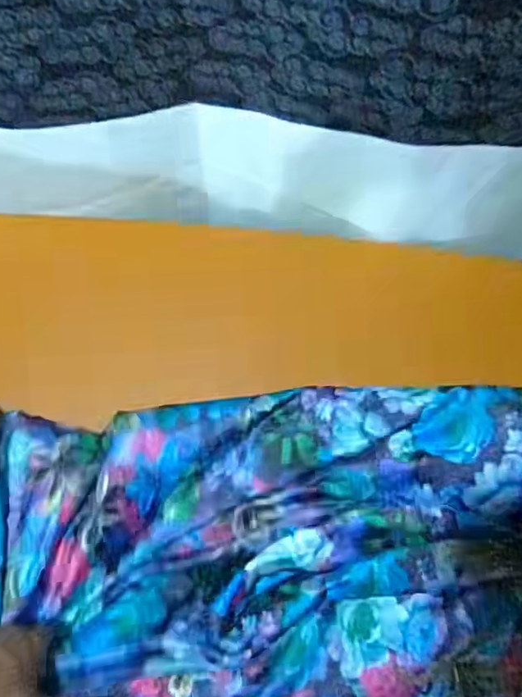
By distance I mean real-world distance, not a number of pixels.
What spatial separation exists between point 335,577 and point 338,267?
0.57 m

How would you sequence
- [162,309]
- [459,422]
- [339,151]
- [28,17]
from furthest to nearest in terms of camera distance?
1. [162,309]
2. [339,151]
3. [459,422]
4. [28,17]

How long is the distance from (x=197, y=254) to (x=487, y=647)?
2.261ft

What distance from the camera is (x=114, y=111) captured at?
1.763ft

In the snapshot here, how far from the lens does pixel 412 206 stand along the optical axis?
63.3cm

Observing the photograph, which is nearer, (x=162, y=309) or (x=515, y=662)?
(x=515, y=662)

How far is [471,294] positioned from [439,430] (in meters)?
0.36

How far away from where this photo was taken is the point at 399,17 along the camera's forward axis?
0.44 meters

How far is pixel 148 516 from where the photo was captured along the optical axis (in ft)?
1.73

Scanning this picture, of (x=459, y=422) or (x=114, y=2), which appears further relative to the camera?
(x=459, y=422)

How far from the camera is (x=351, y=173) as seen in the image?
0.64 metres

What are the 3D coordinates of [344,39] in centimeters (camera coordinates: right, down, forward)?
(6.3, -23.4, 46.0)

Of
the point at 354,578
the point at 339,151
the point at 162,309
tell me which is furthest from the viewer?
the point at 162,309

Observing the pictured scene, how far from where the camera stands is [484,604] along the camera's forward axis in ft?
1.68

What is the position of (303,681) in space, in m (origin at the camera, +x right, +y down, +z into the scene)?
(0.036, 0.287, 0.483)

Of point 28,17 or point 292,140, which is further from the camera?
point 292,140

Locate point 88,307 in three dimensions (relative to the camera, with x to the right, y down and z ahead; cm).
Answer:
(-27.7, -6.2, 92.3)

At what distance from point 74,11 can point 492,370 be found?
681 millimetres

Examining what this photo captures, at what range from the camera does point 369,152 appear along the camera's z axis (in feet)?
2.03

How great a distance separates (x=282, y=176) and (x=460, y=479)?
372 mm

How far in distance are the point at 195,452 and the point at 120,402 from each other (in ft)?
1.52

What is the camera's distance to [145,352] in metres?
0.97

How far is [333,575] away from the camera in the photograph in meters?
0.49
